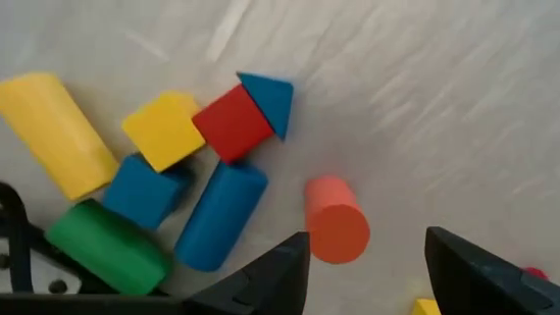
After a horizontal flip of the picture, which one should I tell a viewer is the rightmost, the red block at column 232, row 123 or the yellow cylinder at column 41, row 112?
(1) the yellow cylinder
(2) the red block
1
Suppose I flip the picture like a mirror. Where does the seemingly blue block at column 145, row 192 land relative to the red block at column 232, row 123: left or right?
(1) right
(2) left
1
